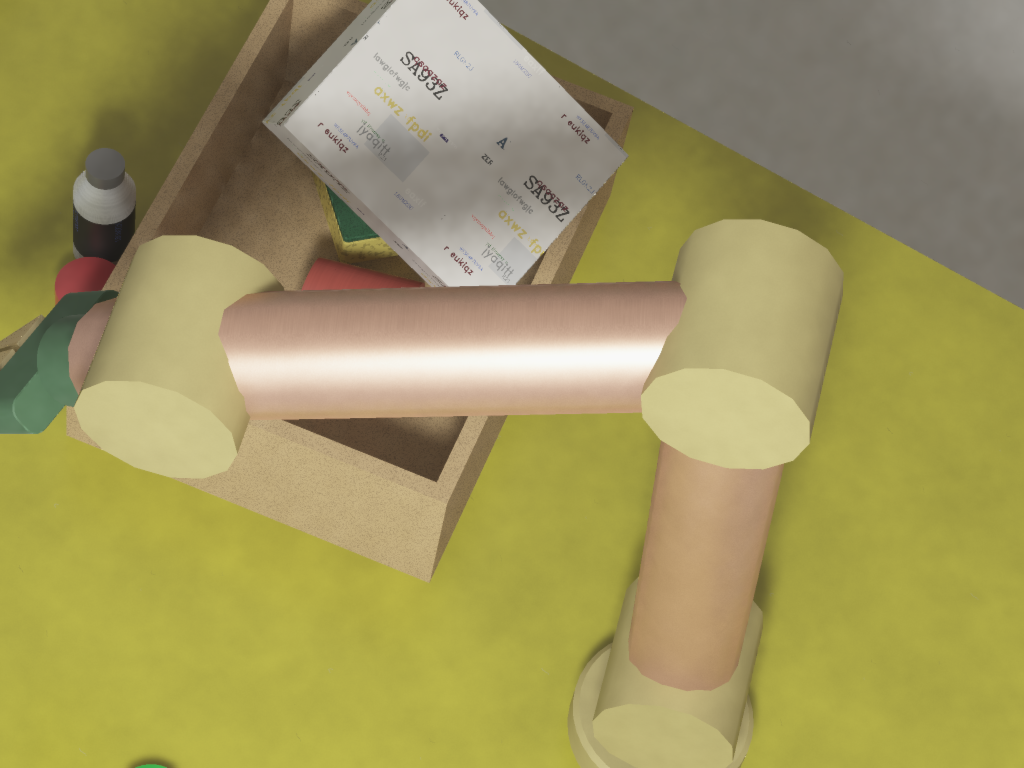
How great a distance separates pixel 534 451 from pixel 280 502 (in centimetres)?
21.3

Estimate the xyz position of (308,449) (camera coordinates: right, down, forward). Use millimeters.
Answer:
(-147, 47, 2144)

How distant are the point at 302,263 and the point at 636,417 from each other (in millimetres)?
294

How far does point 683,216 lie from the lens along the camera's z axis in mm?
2446

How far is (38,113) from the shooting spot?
95.18 inches

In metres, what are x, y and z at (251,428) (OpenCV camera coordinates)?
(-0.189, 0.032, 2.150)

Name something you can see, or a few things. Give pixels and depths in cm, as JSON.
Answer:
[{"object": "bottle", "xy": [103, 207], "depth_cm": 227.3}]

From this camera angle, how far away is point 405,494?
2143 millimetres

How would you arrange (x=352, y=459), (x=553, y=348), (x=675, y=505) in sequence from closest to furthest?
(x=553, y=348) < (x=675, y=505) < (x=352, y=459)

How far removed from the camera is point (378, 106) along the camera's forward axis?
2190 mm

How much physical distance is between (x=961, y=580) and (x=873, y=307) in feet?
0.84

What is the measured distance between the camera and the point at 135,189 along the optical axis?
2.29 meters

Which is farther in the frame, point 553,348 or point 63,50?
point 63,50

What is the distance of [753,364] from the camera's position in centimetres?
169.6

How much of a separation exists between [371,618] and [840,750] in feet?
1.19

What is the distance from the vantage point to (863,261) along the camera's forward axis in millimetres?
2445

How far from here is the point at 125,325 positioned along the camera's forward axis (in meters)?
1.77

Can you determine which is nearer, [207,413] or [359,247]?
[207,413]
